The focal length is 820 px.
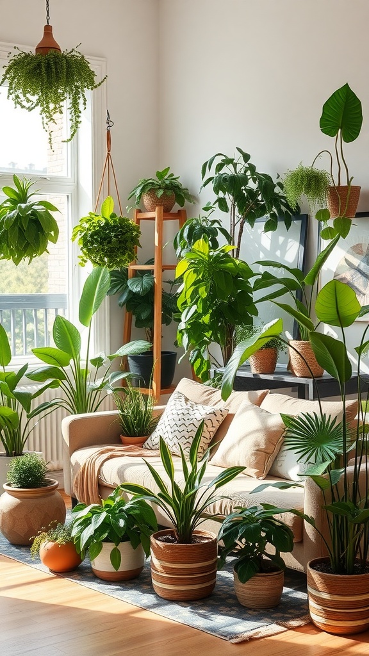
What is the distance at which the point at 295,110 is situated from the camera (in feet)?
17.0

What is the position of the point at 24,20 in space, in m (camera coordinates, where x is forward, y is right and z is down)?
(5.58, -1.10, -2.10)

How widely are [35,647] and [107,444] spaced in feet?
6.33

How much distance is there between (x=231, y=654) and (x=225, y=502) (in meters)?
0.88

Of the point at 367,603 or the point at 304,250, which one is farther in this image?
the point at 304,250

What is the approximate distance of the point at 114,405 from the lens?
616 centimetres

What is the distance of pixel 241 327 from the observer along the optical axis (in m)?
5.12

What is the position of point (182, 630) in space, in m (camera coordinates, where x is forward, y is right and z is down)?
(3.26, -0.01, 1.21)

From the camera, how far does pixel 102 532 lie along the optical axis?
3.75 metres

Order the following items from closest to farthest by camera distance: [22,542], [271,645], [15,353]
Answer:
[271,645]
[22,542]
[15,353]

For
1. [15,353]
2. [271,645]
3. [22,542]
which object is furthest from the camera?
[15,353]

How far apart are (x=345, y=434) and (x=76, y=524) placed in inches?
55.5

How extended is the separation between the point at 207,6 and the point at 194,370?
2.61 meters

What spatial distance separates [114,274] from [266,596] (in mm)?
3094

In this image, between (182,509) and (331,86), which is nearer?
(182,509)

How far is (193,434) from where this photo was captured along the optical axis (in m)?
4.55

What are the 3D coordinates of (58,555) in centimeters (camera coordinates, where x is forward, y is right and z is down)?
(395, -61, 110)

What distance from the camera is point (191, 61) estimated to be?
237 inches

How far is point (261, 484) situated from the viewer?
367cm

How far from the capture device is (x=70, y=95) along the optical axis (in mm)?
4082

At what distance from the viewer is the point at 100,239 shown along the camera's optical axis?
5.26 m

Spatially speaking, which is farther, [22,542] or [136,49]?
[136,49]

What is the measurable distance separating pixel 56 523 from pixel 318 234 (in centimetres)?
230
